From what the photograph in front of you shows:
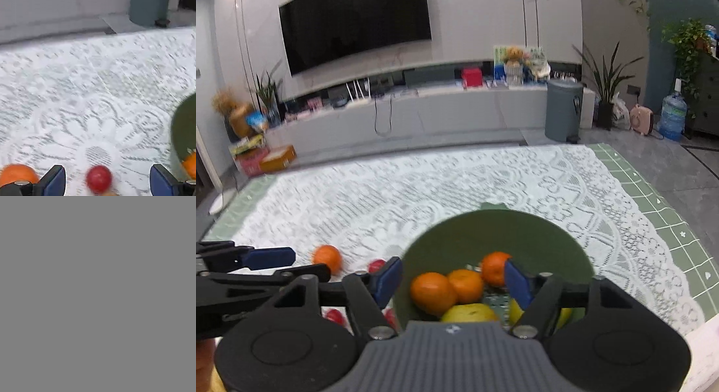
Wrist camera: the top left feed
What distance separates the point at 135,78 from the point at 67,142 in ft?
0.611

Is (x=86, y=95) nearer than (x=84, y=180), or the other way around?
(x=84, y=180)

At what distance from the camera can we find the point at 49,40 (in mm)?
1531

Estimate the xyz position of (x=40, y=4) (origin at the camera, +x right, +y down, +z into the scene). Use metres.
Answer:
(-0.358, -0.582, 1.629)

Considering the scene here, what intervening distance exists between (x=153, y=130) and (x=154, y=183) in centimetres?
25.0

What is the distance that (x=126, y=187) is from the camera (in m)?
0.300

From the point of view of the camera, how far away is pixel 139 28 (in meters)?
1.678

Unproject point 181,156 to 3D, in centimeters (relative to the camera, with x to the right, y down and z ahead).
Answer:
(9.5, 6.7, 30.4)

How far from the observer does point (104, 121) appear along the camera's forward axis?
0.390m

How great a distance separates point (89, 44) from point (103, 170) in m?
0.344

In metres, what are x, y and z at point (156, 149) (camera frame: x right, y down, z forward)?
(0.075, 0.066, 0.348)

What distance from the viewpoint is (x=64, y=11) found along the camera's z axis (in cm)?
171.0

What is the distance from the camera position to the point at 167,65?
1.700ft

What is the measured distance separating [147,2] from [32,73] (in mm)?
1335

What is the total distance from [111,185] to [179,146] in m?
0.088

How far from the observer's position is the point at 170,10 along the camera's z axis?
1.949m

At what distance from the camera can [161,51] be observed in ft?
1.845

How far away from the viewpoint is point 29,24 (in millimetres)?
1680

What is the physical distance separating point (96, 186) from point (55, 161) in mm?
70

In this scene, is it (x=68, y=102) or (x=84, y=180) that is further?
(x=68, y=102)
